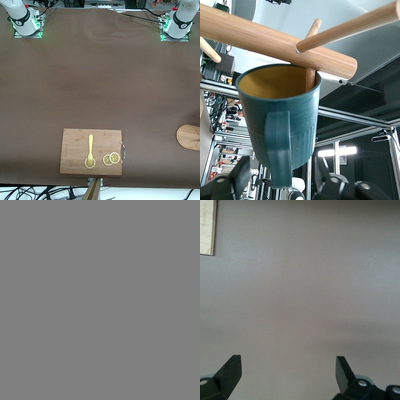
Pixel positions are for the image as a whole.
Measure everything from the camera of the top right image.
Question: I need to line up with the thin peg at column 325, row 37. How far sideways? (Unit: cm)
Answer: 3.6 centimetres to the right

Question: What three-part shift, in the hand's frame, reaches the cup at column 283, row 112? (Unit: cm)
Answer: 0.3 centimetres to the right; 5.7 centimetres up; 3.1 centimetres back

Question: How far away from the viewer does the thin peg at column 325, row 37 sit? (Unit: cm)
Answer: 12.7 centimetres

